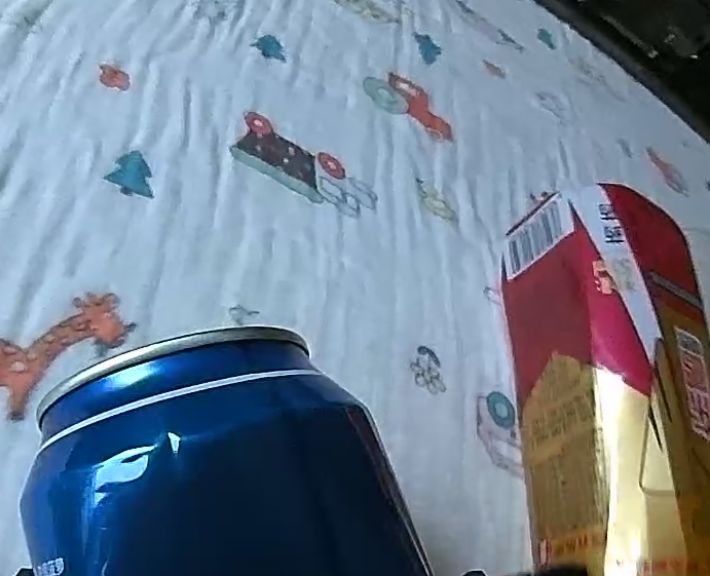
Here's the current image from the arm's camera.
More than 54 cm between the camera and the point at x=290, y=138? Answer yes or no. no
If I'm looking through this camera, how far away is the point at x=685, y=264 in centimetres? 20.6
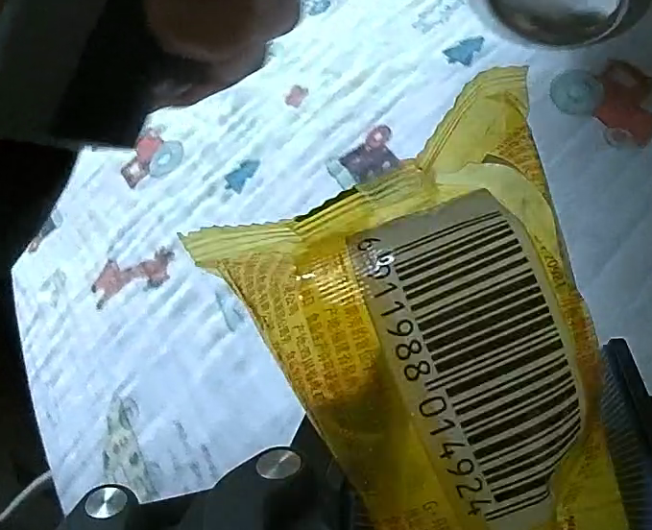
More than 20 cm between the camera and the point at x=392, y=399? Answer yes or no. no
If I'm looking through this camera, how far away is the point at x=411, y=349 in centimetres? 8.2
